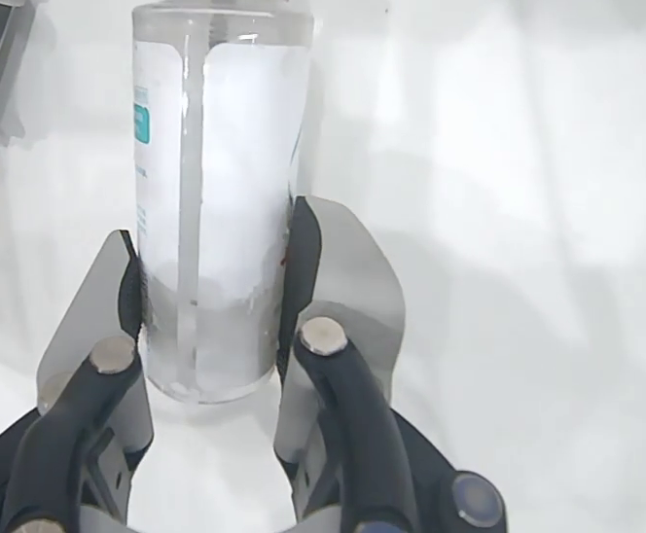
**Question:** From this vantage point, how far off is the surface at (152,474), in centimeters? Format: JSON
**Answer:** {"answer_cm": 21.9}

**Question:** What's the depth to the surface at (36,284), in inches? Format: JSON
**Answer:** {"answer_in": 7.6}

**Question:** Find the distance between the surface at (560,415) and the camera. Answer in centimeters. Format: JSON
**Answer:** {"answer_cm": 15.3}

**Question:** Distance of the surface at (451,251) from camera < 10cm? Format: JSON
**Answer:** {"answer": false}

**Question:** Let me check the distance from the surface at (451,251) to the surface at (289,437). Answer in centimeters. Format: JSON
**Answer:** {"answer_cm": 7.7}

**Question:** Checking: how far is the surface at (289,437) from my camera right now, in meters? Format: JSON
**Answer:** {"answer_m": 0.088}

